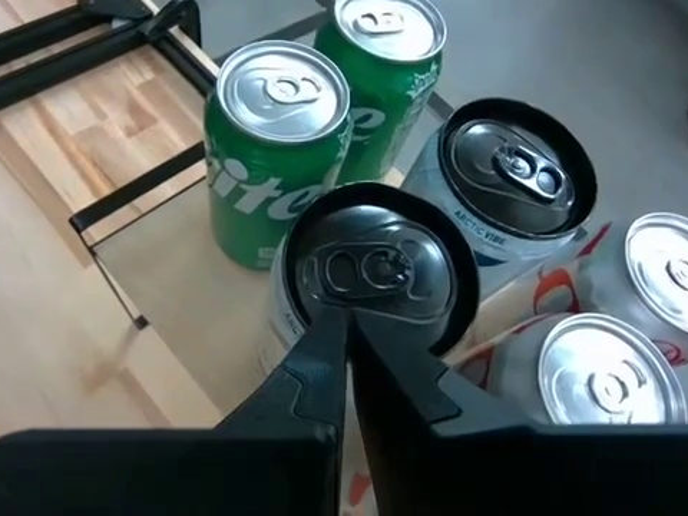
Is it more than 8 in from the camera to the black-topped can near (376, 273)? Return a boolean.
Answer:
false
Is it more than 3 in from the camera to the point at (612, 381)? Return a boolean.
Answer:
true
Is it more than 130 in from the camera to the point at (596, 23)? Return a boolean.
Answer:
false
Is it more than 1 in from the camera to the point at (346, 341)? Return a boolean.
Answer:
true
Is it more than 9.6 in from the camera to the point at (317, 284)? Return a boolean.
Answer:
false
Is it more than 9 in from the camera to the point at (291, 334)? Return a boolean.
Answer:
false
